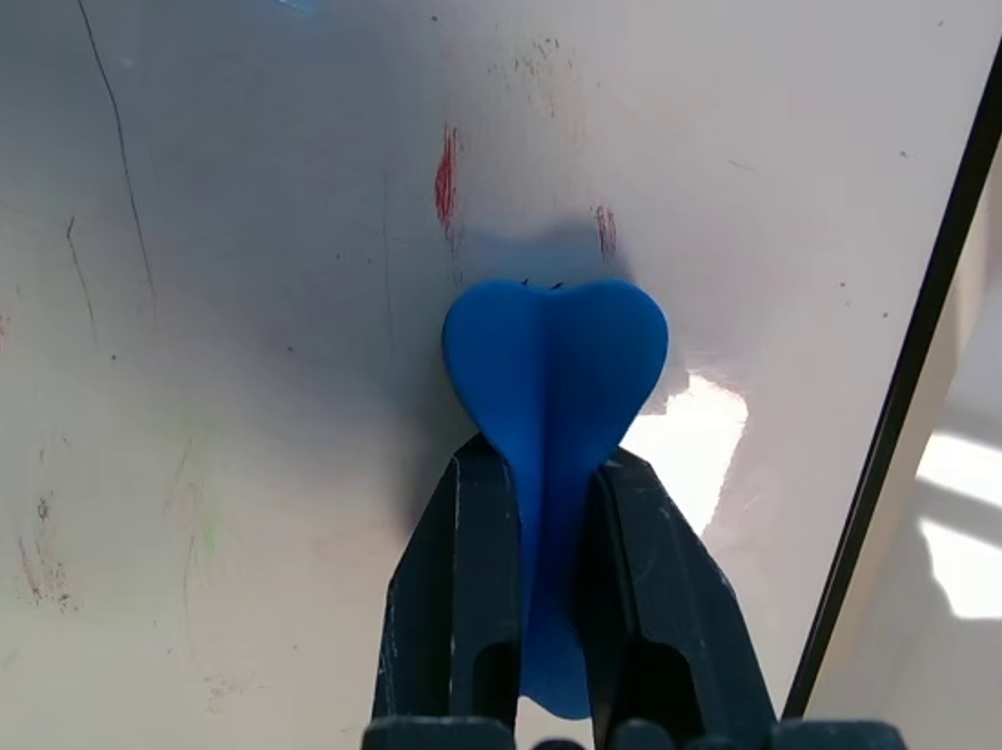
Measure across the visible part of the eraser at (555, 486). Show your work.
Actual size ≈ 6.7 cm
Edges: (555, 288), (555, 712)
Size in pixels = 712 - 288 = 424 px
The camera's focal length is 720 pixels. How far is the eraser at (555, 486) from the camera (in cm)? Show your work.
Depth = focal length * actual size / size in pixels = 720 * 6.7 / 424 = 11.4 cm
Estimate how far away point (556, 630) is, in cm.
11.1
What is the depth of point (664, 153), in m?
0.122
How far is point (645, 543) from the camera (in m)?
0.091
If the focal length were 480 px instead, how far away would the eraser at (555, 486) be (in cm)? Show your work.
Depth = focal length * actual size / size in pixels = 480 * 6.7 / 424 = 7.6 cm
